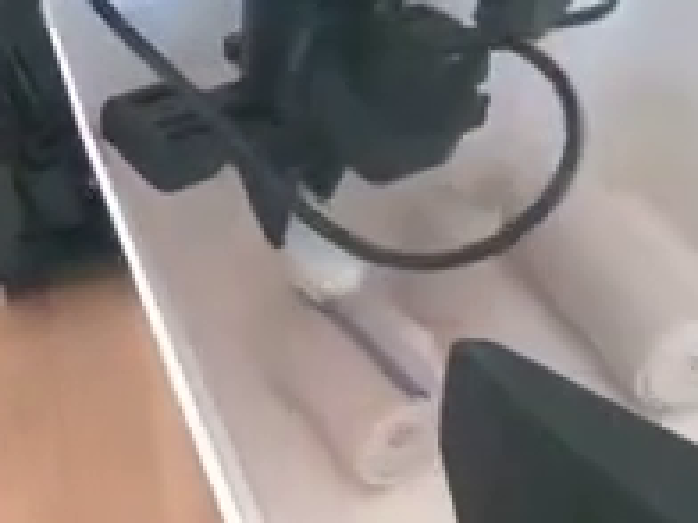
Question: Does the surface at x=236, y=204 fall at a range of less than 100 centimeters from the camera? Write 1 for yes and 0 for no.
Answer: 1

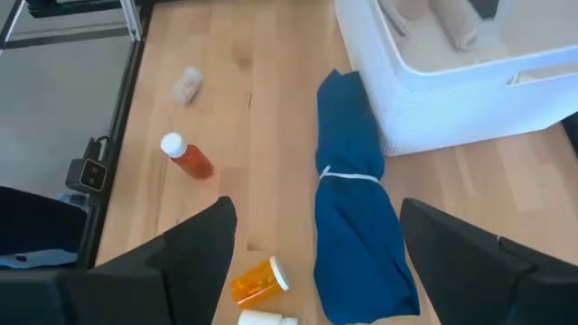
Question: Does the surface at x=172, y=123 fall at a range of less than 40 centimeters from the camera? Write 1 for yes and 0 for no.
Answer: 0

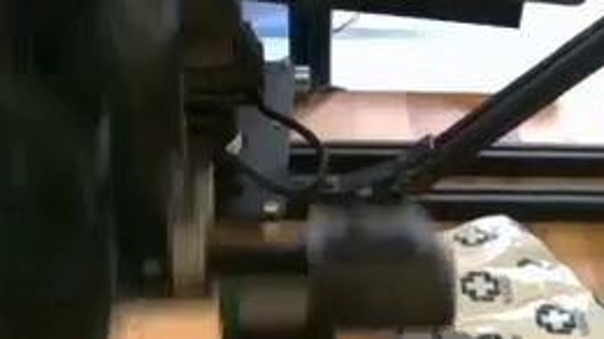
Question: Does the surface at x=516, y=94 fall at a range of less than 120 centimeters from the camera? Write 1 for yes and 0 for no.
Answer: 1

